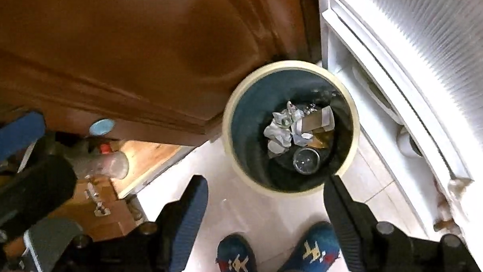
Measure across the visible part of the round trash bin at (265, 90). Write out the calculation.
Real span ≈ 23.6 cm
Opposite edges: (222, 131), (359, 123)
Apparent span = √((359 - 222)² + (131 - 123)²) = 137 px
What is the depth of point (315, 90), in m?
0.510
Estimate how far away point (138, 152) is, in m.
0.622
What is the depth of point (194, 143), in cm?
56.5
